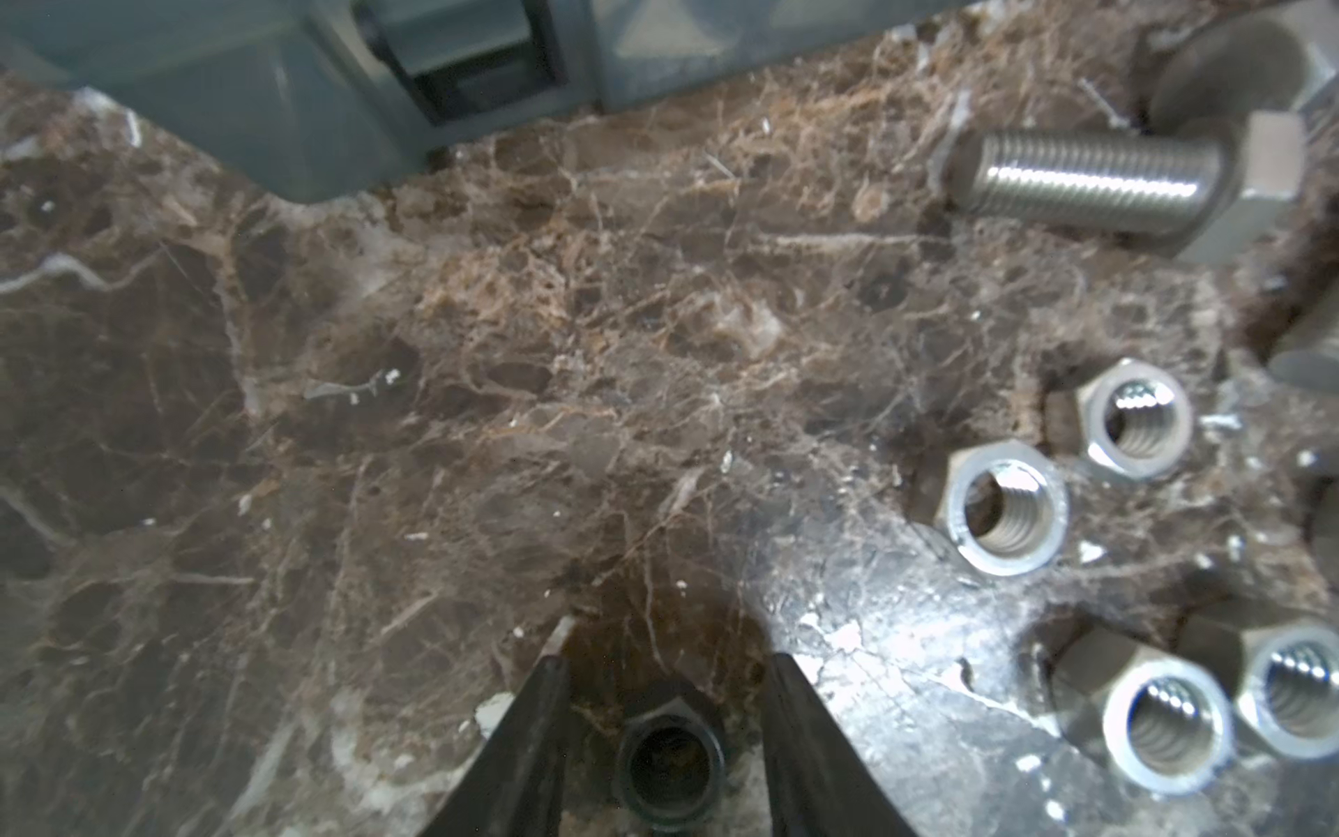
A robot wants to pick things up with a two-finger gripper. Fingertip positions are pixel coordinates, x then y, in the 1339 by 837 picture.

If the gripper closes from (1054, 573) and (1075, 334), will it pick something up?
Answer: No

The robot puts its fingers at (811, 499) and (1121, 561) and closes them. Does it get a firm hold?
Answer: Yes

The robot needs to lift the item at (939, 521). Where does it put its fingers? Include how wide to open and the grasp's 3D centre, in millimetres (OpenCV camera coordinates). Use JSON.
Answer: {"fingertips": [[951, 627], [988, 388]], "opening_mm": 47, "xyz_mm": [64, 18, 98]}

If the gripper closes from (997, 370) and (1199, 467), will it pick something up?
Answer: Yes

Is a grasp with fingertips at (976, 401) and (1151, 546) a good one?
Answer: No

